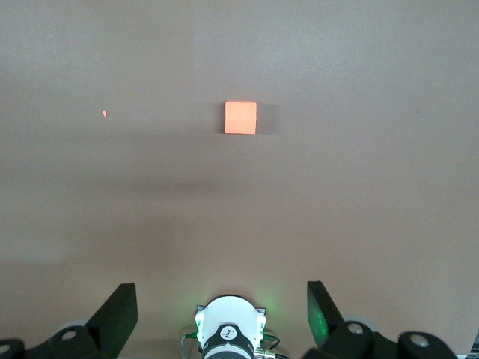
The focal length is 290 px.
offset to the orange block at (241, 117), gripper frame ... 0.6in right / 5.4in up / 16.8in forward
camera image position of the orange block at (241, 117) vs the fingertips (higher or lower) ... higher
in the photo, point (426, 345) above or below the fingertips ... below
